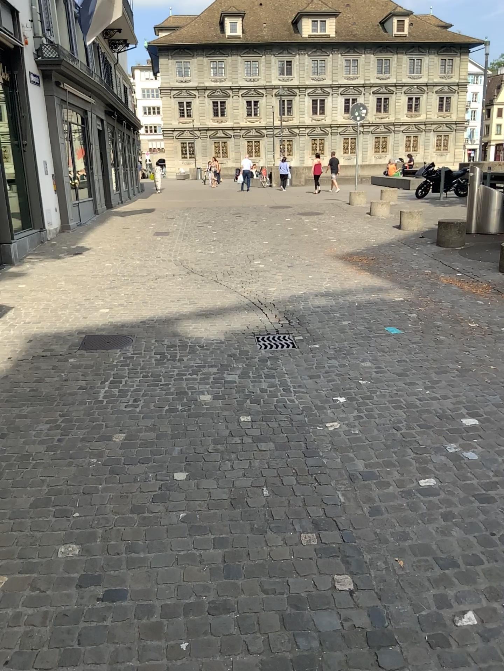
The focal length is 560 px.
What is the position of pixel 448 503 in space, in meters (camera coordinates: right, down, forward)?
(0.99, 0.87, 2.79)

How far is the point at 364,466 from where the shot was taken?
3180mm

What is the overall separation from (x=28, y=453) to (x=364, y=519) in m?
1.97

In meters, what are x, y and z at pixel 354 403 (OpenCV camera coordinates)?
(0.75, 0.55, 4.05)

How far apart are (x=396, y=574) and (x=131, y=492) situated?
1.38 metres

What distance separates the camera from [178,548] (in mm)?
2490

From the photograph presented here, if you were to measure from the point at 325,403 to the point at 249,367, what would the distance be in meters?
0.98

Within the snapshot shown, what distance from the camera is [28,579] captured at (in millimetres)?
2283

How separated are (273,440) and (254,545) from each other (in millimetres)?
1046

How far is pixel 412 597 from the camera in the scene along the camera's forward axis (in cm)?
219

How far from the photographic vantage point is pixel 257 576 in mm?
2309

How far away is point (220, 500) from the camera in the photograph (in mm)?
2861

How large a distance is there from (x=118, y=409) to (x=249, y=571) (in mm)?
1911

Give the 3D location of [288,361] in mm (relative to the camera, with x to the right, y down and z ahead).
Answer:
(336, 299, 4965)

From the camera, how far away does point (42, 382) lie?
443 centimetres

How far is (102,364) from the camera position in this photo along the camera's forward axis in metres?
4.86

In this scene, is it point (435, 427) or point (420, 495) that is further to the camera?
point (435, 427)

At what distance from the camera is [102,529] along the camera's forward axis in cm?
261

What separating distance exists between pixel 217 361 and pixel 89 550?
2625 millimetres
